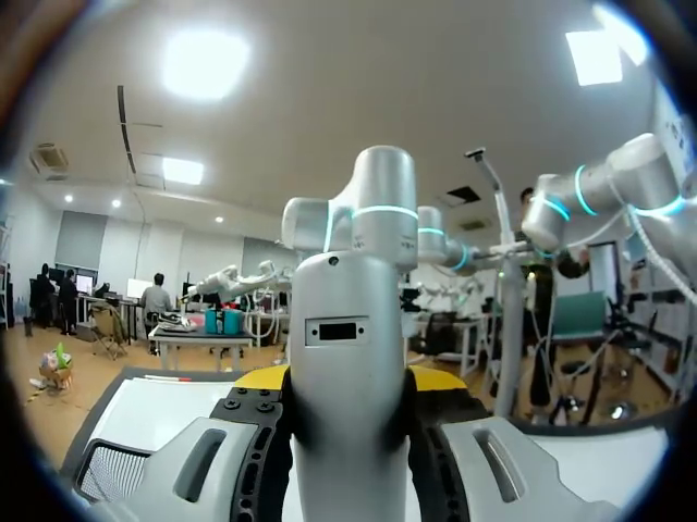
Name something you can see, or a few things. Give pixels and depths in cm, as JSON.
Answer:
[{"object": "probe", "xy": [354, 360], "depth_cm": 7.8}]

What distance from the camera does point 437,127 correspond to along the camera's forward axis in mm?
1839

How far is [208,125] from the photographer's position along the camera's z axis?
65.04 inches

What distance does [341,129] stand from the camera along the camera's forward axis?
1996mm

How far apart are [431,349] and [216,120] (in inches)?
140.35

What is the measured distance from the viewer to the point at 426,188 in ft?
10.022

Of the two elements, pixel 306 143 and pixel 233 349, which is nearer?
pixel 233 349

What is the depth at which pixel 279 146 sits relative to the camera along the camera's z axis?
2206mm

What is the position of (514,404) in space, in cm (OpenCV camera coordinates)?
(79.0, 66.5, 78.5)

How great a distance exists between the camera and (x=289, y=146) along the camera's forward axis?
7.269ft

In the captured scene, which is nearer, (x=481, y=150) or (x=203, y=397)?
(x=203, y=397)

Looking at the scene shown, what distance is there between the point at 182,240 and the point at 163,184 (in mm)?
1703

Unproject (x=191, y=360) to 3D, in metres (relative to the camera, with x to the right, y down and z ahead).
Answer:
(-2.348, 1.317, 2.526)

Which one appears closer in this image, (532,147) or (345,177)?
(532,147)

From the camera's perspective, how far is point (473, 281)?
311.1cm

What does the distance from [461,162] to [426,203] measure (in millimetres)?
1182

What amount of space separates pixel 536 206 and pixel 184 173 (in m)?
3.595

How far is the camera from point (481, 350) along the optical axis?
3026mm
